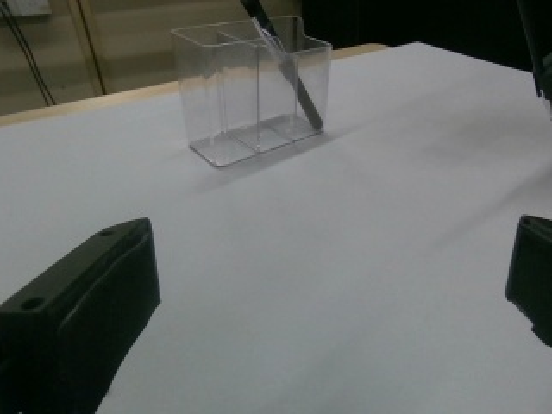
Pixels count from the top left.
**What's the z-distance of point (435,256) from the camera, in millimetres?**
approximately 239 mm

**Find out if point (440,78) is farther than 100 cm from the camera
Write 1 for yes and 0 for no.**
0

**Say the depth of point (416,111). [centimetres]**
approximately 42.8 cm

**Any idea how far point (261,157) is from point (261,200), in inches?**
approximately 2.6 in

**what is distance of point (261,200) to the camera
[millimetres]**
approximately 286 mm

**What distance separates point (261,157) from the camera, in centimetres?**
approximately 33.8 cm

